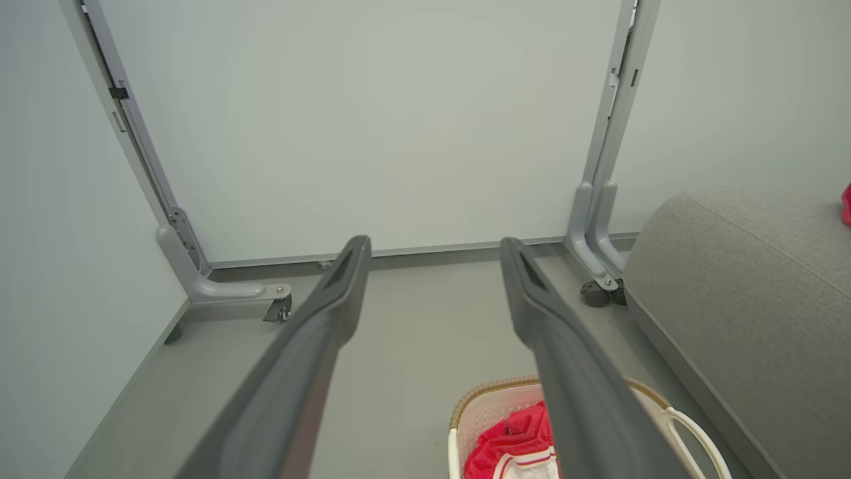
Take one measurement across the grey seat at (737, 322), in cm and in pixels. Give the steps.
Physical size ≈ 42.3 cm
Edges: (737, 186), (737, 454)
Apparent size = 454 − 186 = 268 px
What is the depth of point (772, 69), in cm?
71.7
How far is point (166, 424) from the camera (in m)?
0.580
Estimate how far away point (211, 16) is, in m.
0.569
